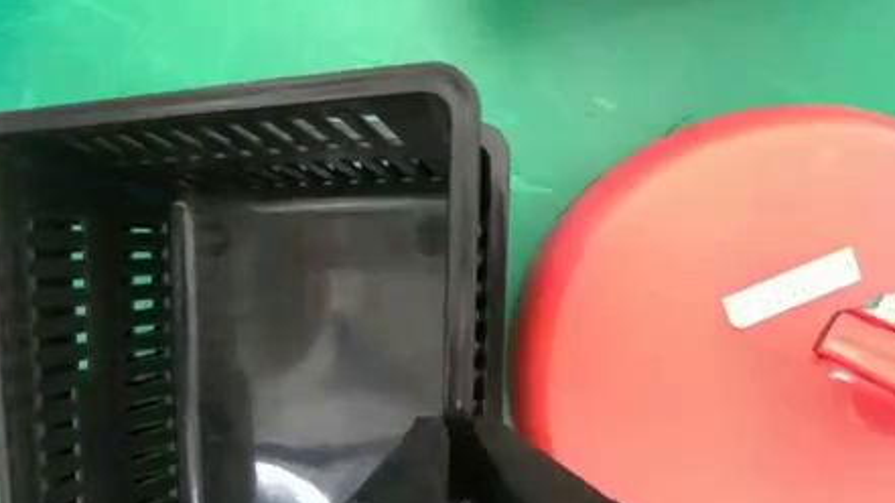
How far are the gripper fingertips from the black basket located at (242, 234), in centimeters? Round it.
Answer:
roughly 13 centimeters
